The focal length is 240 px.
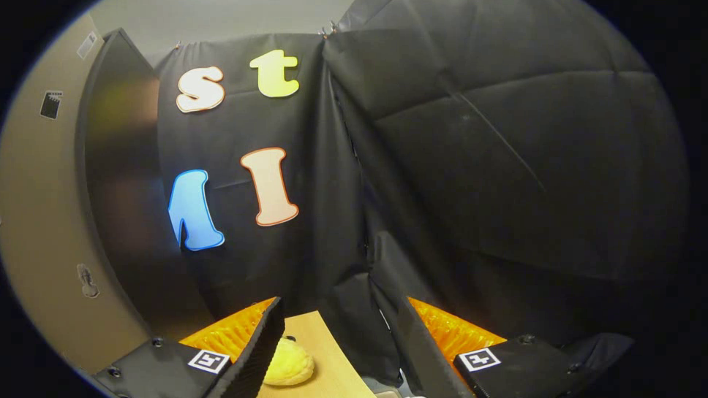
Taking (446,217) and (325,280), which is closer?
(446,217)

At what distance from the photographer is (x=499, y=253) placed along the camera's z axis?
15.84 inches

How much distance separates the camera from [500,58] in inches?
10.77

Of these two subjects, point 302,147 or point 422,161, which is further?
point 302,147

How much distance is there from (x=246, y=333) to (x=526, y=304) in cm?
52.4

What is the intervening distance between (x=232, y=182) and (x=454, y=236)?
72.4 centimetres

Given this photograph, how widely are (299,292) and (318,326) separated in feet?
0.81

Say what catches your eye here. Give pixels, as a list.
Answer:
- opened cabinet door (119, 190)

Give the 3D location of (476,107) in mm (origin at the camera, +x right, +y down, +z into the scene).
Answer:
(229, -192, 363)

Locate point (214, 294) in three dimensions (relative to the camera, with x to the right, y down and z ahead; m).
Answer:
(-0.516, 0.407, 0.697)

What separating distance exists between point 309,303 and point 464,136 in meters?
0.93

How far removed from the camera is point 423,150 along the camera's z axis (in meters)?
0.53

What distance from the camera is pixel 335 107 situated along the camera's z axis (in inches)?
34.59

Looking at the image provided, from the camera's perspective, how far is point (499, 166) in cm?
35.9

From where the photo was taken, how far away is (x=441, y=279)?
24.09 inches

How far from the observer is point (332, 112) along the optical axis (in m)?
0.89

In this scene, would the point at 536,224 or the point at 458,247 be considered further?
the point at 458,247

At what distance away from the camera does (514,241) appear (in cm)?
36.2
